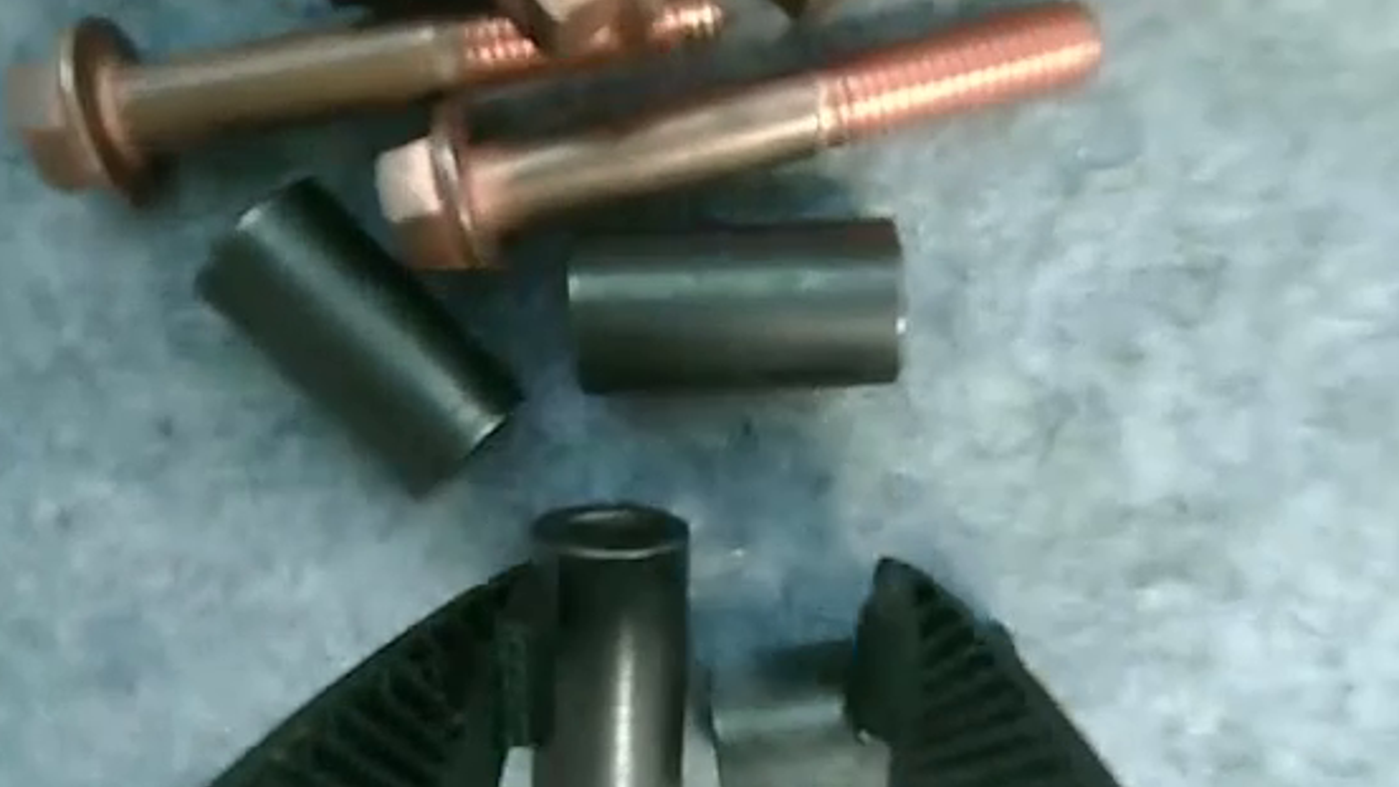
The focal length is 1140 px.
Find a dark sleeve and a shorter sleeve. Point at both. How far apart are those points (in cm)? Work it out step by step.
Dark sleeve: pixel (610, 666), depth: about 11.4 cm
Shorter sleeve: pixel (788, 747), depth: about 12.9 cm
Difference across the image: about 2.4 cm
Depth difference = 12.9 - 11.4 = 1.5 cm
Distance = sqrt(difference across the image^2 + depth difference^2) = sqrt(2.4^2 + 1.5^2) = 2.8 cm
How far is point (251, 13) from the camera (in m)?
0.126
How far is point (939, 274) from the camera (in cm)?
12.5
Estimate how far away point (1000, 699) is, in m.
0.101
